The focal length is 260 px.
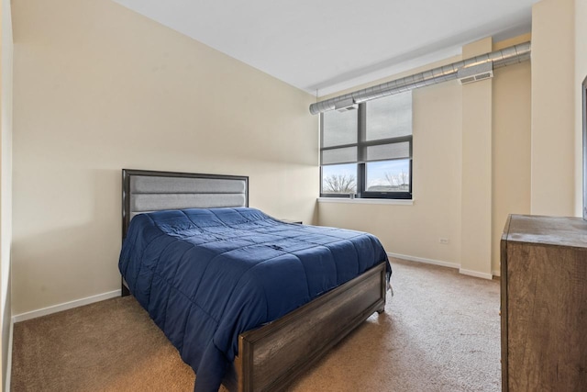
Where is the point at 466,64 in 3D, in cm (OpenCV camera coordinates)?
(214, -162, 320)

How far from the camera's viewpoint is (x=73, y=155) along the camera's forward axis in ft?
7.95

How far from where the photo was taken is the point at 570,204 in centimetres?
229

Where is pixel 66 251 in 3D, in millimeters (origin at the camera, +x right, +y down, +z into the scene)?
(-2109, 511, 2406)

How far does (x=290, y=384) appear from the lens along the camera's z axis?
148 cm

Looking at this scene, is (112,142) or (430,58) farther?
(430,58)

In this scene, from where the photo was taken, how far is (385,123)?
4.43 meters

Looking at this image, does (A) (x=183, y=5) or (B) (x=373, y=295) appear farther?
(A) (x=183, y=5)

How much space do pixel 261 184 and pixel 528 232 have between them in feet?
11.3

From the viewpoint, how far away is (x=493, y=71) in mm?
3258

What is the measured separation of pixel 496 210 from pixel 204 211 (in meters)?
3.61

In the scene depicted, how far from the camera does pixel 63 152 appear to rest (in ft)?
7.77

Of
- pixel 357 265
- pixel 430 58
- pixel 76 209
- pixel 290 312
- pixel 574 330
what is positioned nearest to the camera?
pixel 574 330

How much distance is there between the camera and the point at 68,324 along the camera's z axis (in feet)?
7.02

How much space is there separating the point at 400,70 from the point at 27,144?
4.60 m

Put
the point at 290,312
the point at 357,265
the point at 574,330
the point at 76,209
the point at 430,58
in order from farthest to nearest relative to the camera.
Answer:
the point at 430,58 > the point at 76,209 > the point at 357,265 > the point at 290,312 > the point at 574,330

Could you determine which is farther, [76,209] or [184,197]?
[184,197]

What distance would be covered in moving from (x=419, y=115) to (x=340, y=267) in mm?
3172

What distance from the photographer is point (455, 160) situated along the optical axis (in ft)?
11.9

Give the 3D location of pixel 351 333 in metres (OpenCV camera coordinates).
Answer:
(0.46, 1.08, 2.04)

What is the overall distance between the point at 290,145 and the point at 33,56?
10.7 ft

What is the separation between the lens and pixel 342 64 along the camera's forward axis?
3.88 metres

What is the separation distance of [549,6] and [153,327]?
4643mm
